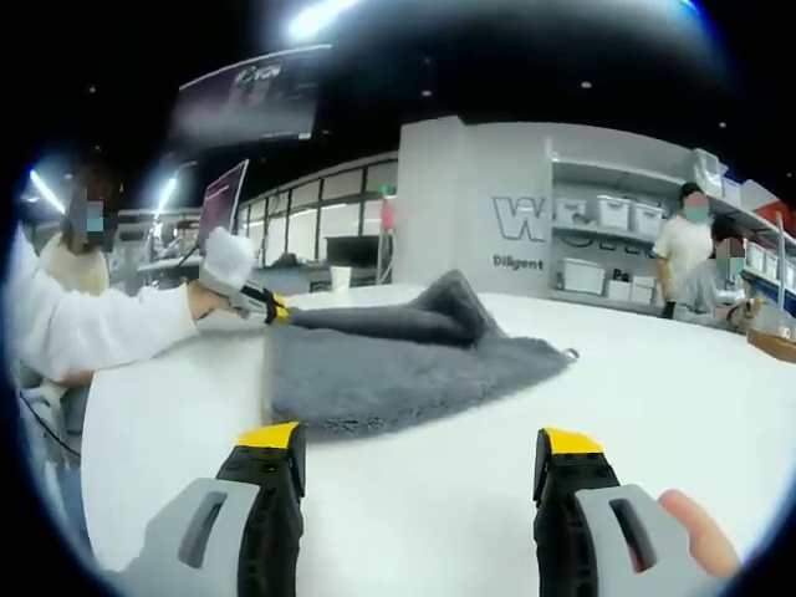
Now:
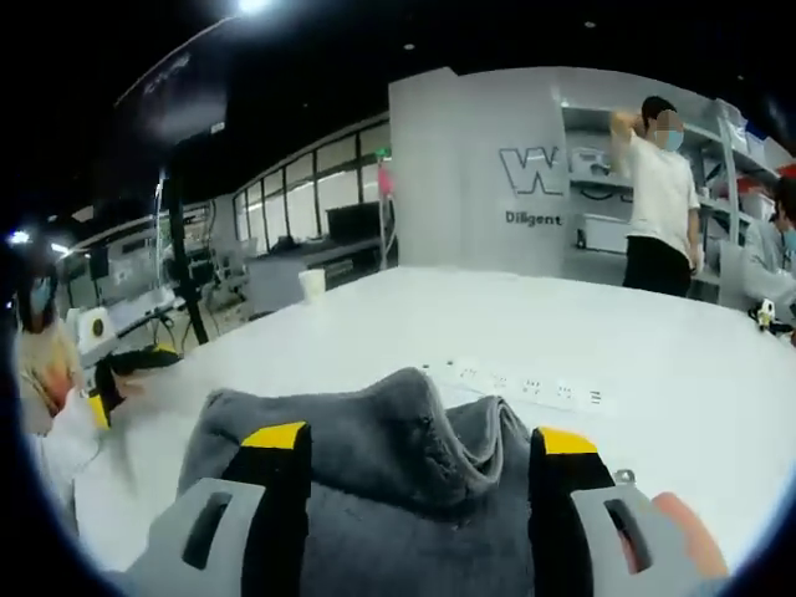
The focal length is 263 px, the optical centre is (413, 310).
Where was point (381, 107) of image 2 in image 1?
[391, 146]
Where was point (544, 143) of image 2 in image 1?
[533, 194]
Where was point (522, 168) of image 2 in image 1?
[513, 216]
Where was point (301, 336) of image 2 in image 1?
[335, 304]
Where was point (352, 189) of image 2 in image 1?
[353, 222]
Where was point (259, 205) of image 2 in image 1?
[260, 223]
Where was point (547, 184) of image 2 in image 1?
[533, 232]
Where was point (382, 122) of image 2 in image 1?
[390, 160]
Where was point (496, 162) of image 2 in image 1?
[489, 208]
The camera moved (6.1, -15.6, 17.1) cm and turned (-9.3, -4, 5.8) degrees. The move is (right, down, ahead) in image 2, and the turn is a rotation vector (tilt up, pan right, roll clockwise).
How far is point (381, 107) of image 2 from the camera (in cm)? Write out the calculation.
In image 1: (391, 146)
Lens distortion: too large to triangulate
Depth ≈ 283.6 cm
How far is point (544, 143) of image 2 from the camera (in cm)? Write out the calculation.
In image 1: (533, 194)
Lens distortion: too large to triangulate
Depth ≈ 187.0 cm
